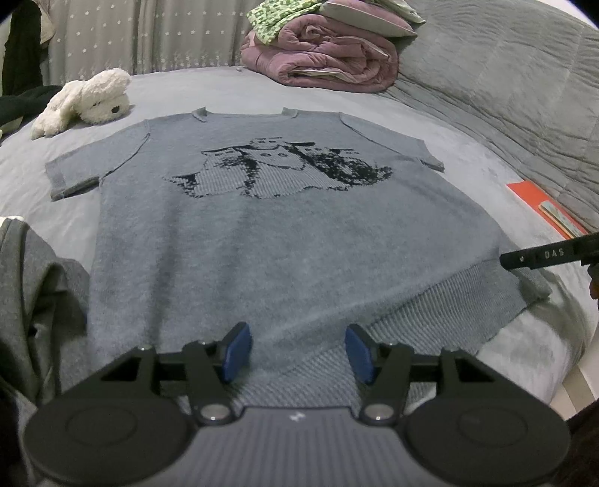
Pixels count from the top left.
Out of the white plush toy at <89, 100> and the rolled pink blanket at <321, 56>, closest to the camera is the white plush toy.
The grey bed at <467, 180> and the rolled pink blanket at <321, 56> are 72.0 cm apart.
The grey bed at <467, 180> sits 41.0 cm from the camera.
From the lens, the spot at <317, 386> is about 13.2 cm away.
Of the spot at <457, 185> and the spread sweater at <281, 239>, the one farther from the camera is the spot at <457, 185>.
Seen from the camera, of the spot at <519, 193> and the spot at <210, 178> the further one is the spot at <519, 193>.
A straight line from the spot at <283, 235> to the white plush toy at <89, 100> would be 52.6 cm long.
